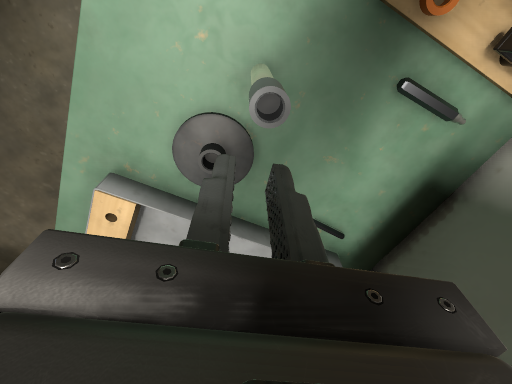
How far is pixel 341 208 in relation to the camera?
458 millimetres

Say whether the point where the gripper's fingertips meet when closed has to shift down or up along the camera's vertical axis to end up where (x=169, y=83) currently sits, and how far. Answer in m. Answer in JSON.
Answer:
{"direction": "up", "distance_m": 0.131}

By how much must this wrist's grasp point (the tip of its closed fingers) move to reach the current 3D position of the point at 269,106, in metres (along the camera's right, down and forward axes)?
(0.014, -0.061, 0.065)

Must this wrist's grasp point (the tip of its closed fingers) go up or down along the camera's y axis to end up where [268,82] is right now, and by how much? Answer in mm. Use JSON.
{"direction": "up", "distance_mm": 75}

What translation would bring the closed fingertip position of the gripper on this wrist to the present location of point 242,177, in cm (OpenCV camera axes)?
(-1.8, -1.2, 25.1)

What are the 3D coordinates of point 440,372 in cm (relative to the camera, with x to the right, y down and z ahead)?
(3.6, 3.6, 5.1)

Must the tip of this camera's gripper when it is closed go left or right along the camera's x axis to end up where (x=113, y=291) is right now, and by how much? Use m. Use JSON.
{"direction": "left", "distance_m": 0.025}

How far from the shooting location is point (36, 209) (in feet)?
4.599

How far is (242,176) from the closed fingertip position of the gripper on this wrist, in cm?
25.0

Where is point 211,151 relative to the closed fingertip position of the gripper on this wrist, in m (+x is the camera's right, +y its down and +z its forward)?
(-0.058, -0.045, 0.200)

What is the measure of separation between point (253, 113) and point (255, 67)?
5.58 inches

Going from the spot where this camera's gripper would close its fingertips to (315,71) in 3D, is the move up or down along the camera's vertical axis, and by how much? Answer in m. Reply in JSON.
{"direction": "up", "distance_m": 0.146}

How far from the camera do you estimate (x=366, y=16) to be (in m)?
0.305

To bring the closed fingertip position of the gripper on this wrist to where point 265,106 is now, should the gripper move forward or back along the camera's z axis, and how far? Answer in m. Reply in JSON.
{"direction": "forward", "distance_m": 0.065}

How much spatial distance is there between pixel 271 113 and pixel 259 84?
0.087 ft

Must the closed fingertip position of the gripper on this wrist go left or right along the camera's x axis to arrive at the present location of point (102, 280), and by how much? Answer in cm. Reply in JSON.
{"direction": "left", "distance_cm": 2.8}

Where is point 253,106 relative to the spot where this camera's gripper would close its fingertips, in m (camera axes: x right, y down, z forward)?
(0.001, -0.055, 0.045)

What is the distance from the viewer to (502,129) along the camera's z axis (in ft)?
1.269

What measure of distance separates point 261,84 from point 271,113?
0.027m

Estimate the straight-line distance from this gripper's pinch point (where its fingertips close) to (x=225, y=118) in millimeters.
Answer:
223
